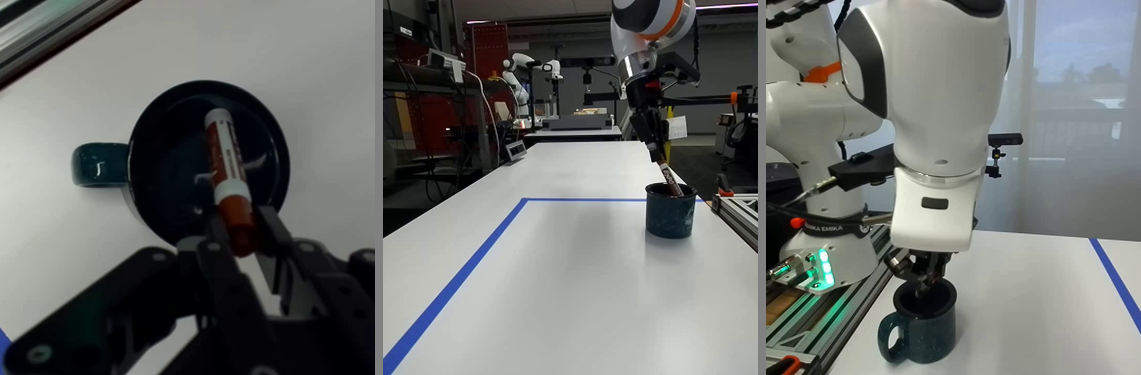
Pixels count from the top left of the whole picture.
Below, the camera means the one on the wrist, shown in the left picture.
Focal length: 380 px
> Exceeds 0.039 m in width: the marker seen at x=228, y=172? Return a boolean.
false
